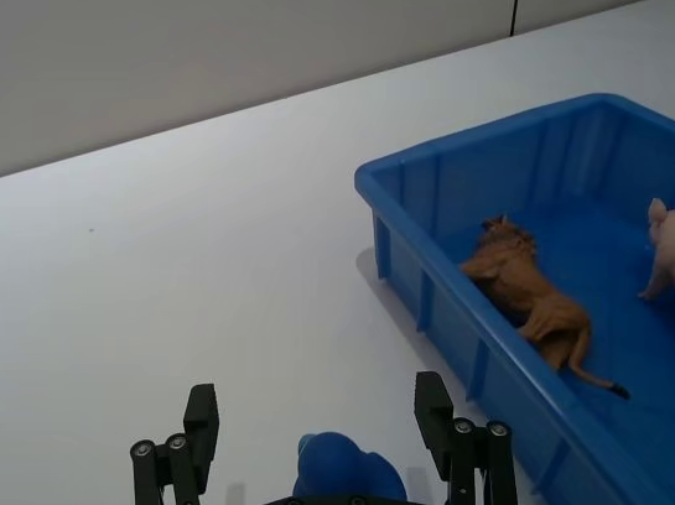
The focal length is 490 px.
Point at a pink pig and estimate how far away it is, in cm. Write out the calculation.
Position in the image: (665, 232)
Opposite edges: (661, 202), (661, 290)
Apparent size = 290 − 202 = 88 px
Real size ≈ 4.5 cm
Depth = focal length × real size / apparent size = 490 × 4.5 / 88 = 25.1 cm
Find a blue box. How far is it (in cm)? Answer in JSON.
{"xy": [575, 168], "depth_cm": 31.6}
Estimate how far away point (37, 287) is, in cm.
32.8
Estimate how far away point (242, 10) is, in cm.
46.1
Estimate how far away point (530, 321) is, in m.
0.234
